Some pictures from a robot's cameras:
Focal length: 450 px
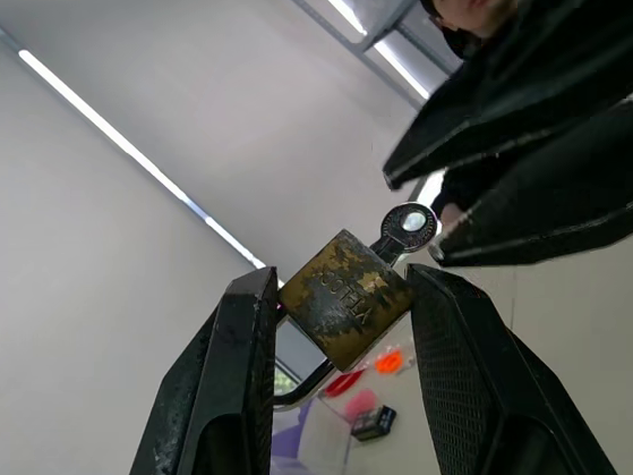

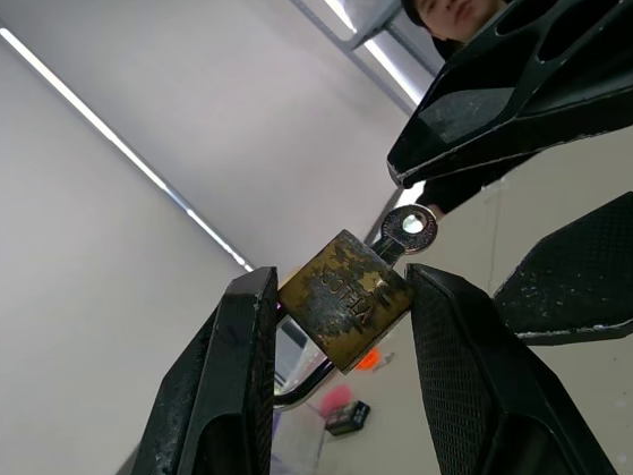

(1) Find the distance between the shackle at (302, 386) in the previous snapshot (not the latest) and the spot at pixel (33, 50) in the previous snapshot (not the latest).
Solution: About 1.134 meters.
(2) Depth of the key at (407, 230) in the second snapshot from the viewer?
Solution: About 0.107 meters.
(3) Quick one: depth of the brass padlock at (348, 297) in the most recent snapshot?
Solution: About 0.101 meters.
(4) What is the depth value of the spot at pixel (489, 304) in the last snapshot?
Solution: About 0.083 meters.
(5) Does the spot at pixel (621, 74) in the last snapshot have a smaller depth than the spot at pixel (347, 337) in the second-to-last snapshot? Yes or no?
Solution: Yes.
